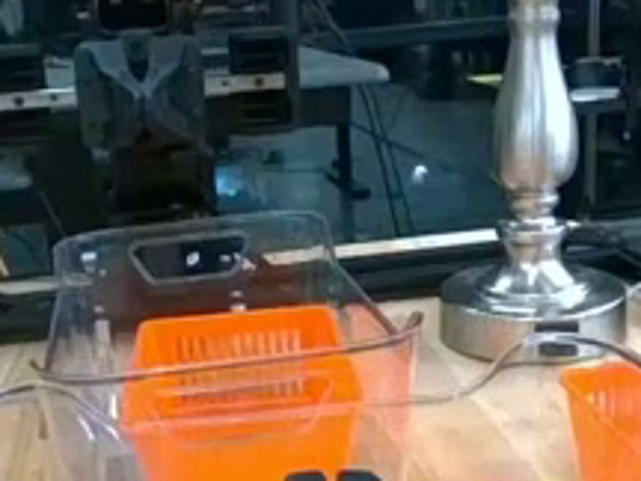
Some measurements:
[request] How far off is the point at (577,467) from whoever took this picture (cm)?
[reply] 49.2 cm.
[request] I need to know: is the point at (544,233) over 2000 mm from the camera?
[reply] No.
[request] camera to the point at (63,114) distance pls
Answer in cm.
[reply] 56.5 cm.
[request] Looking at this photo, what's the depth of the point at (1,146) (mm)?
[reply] 552 mm.
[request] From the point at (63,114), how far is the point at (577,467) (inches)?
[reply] 13.7 in.
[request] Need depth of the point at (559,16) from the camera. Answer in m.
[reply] 0.634 m.
